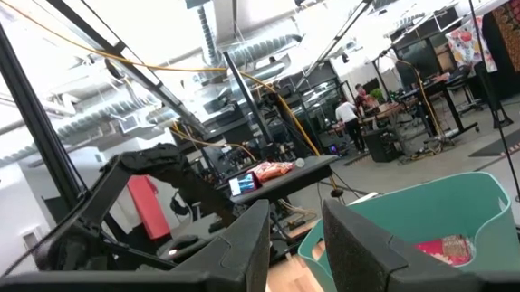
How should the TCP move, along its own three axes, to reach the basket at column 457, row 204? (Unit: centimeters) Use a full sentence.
The hand-frame displacement from the fingertips to the basket at column 457, row 204 is 28.1 centimetres to the right, 16.9 centimetres down and 30.6 centimetres forward.
